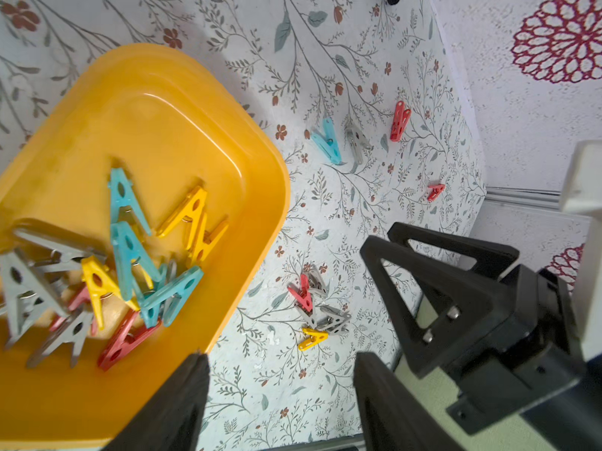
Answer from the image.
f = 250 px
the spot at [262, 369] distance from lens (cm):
35.2
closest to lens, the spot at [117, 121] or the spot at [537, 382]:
spot at [537, 382]
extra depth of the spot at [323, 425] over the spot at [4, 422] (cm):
35.4
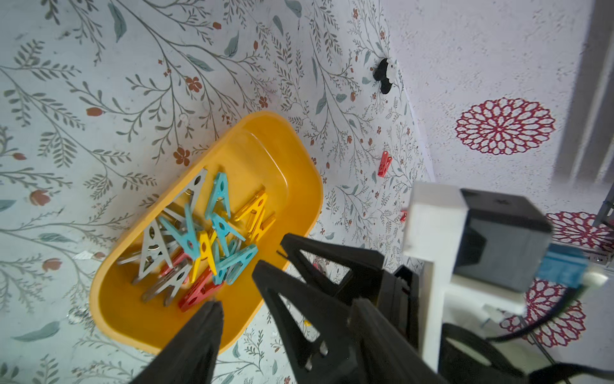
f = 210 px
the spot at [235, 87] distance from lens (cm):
26.5
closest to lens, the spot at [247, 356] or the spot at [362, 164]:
spot at [247, 356]
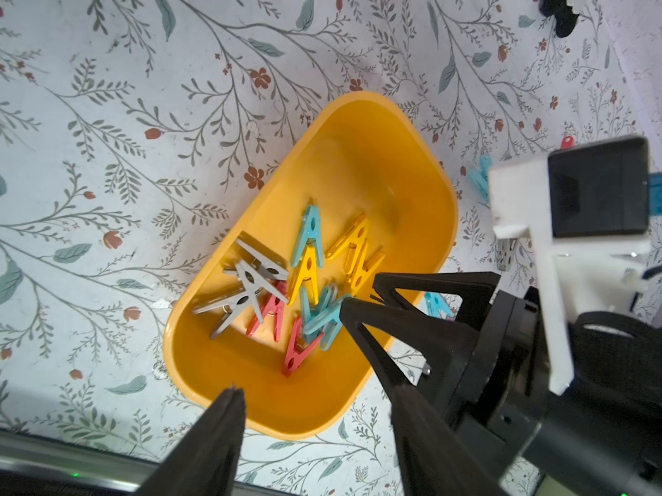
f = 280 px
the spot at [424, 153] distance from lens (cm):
22.3
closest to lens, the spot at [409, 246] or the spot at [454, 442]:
spot at [454, 442]
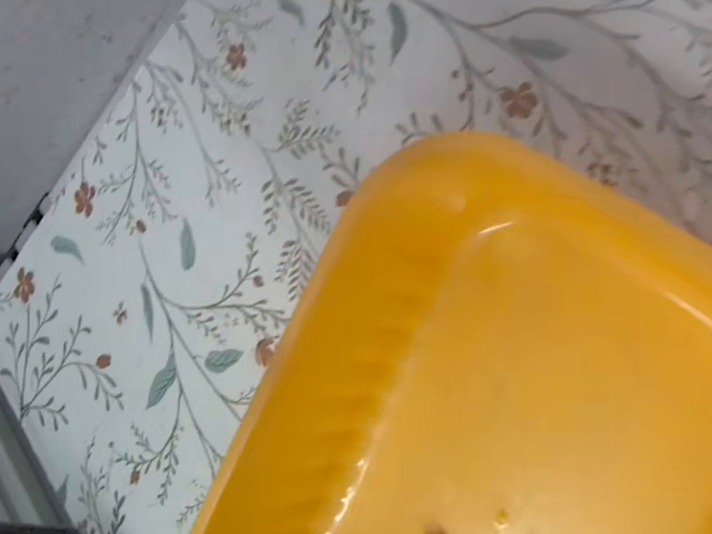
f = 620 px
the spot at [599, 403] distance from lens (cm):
22.1
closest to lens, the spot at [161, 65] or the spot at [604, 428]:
spot at [604, 428]
